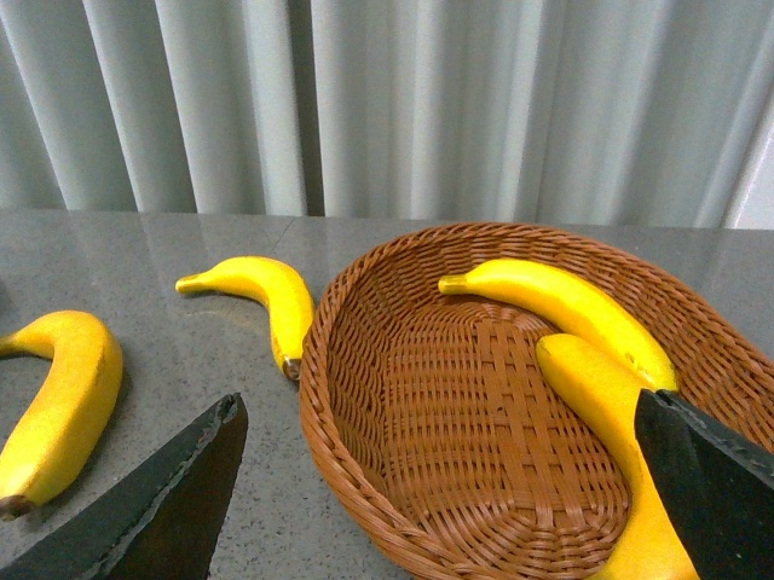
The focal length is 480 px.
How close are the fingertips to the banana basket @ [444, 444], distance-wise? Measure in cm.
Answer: 19.7 centimeters
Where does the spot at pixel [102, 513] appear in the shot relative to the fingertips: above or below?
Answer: Below
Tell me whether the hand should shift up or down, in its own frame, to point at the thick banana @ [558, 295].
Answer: Down
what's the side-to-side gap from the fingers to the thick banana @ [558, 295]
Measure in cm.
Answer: Right: 12.1 centimeters
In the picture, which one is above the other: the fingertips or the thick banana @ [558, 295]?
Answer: The thick banana @ [558, 295]
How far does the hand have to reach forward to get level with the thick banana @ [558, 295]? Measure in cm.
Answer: 24.4 centimeters
